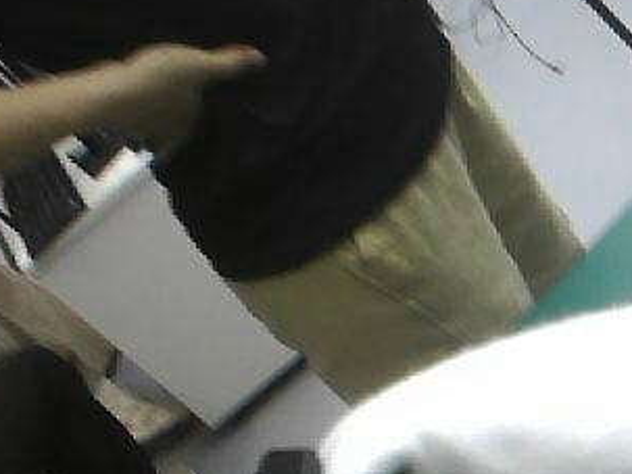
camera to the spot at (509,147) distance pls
119.0 cm
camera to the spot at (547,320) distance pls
77.8 cm
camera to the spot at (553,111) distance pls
245.6 cm
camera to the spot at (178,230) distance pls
227.7 cm
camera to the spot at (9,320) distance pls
232.4 cm
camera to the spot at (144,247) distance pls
228.0 cm
